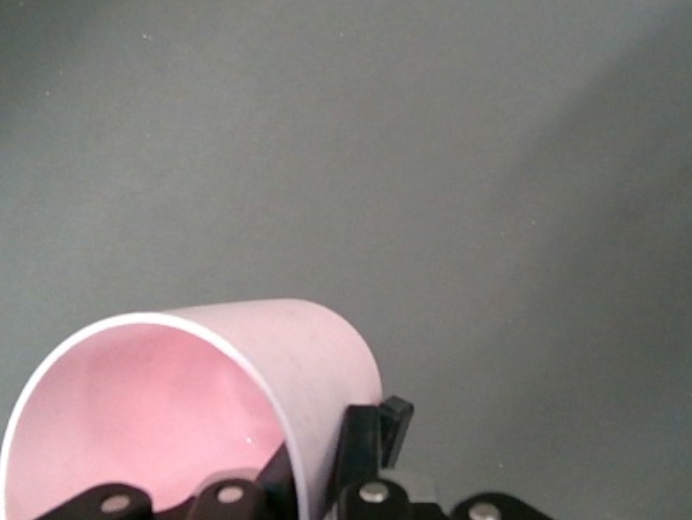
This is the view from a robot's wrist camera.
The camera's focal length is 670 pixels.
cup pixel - (162, 407)
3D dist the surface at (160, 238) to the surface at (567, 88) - 14.5 inches
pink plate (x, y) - Not found
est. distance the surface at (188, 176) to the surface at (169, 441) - 15.9 inches
